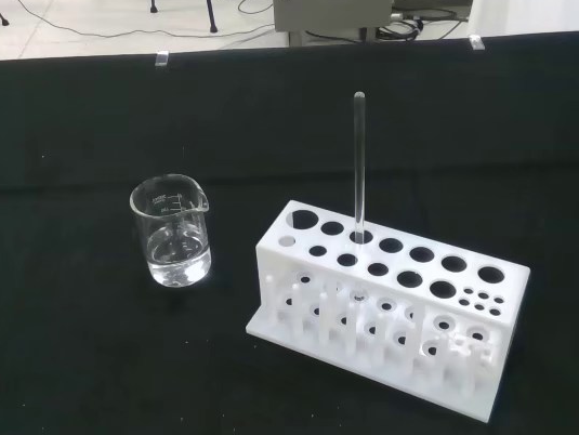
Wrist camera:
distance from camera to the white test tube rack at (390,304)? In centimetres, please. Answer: 55.9 centimetres
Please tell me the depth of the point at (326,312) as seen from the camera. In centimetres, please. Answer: 58.3 centimetres
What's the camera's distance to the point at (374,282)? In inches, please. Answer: 21.7 inches
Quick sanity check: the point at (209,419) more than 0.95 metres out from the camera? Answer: No
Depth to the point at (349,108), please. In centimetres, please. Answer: 92.0 centimetres
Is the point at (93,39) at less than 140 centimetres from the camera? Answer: No
